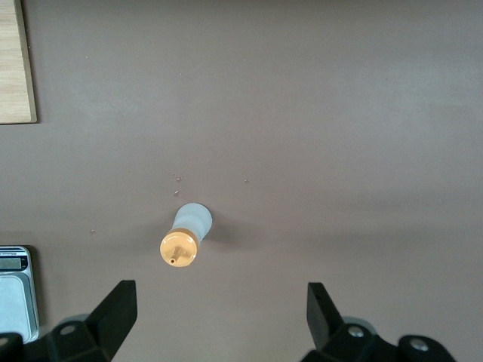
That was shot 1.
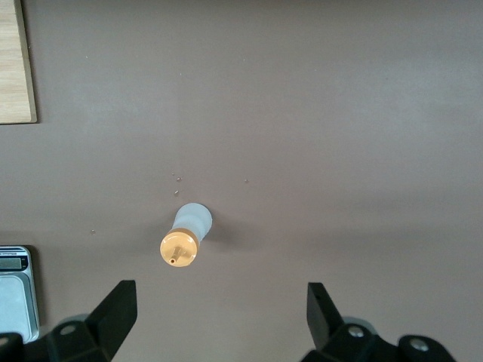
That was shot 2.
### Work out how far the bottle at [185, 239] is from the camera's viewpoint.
approx. 41.0 cm

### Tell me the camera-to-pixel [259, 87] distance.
approx. 53.7 cm

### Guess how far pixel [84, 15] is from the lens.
approx. 52.2 cm

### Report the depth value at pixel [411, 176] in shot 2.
approx. 55.7 cm

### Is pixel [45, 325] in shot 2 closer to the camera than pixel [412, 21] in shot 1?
no

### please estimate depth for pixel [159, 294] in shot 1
approx. 60.0 cm

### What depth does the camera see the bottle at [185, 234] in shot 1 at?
approx. 41.0 cm

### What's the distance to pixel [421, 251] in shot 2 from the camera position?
approx. 57.9 cm

